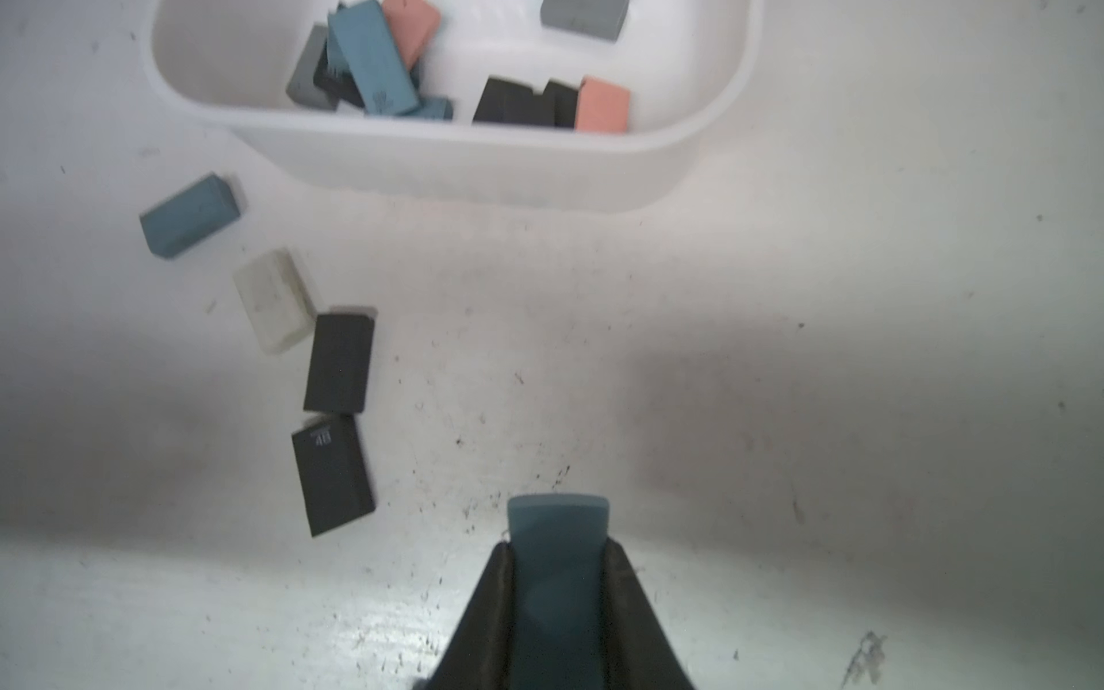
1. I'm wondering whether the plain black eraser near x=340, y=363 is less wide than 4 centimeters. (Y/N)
Y
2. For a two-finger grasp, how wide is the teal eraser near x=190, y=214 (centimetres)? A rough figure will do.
about 3 centimeters
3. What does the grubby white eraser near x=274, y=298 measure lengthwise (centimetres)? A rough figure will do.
about 5 centimeters
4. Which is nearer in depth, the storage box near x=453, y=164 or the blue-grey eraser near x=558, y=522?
the blue-grey eraser
